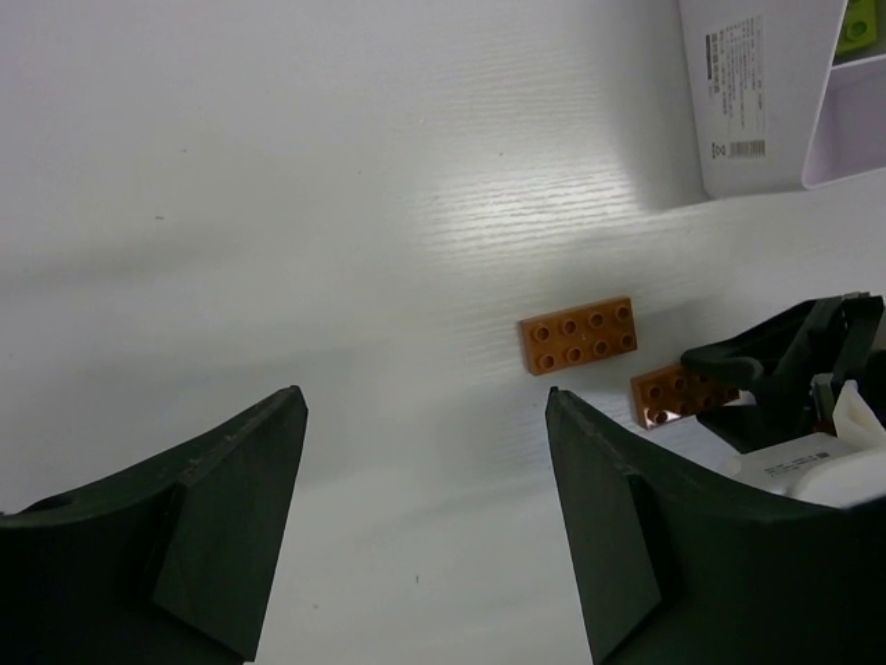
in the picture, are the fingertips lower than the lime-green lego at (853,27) yes
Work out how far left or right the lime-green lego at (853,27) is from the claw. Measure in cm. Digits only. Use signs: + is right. +21.7
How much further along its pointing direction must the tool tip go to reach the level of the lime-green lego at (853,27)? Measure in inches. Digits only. 8.5
